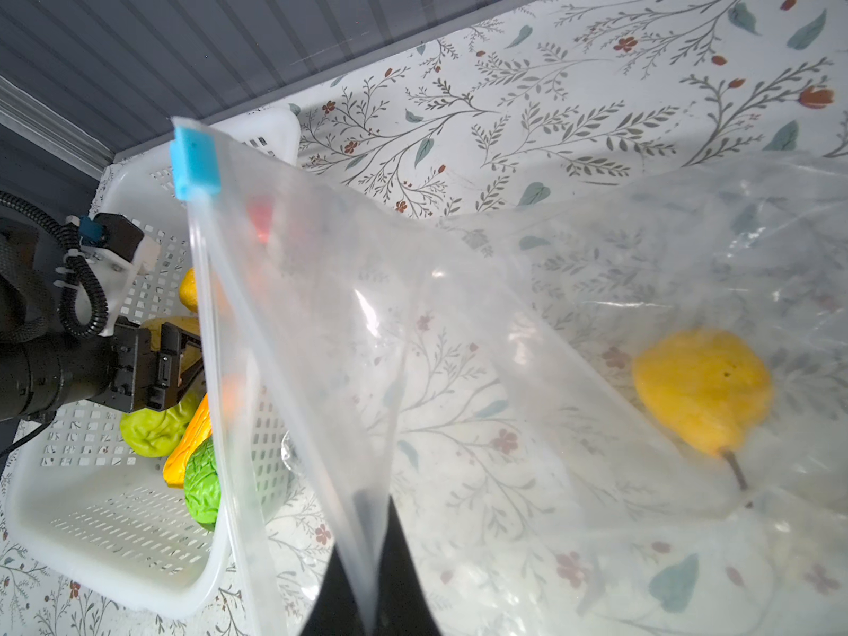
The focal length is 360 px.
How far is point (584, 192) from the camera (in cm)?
27.8
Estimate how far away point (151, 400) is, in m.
0.305
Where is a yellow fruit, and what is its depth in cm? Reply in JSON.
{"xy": [703, 380], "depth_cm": 20.4}
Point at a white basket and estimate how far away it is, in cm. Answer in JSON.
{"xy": [95, 515], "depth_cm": 32.8}
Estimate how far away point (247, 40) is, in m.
0.467
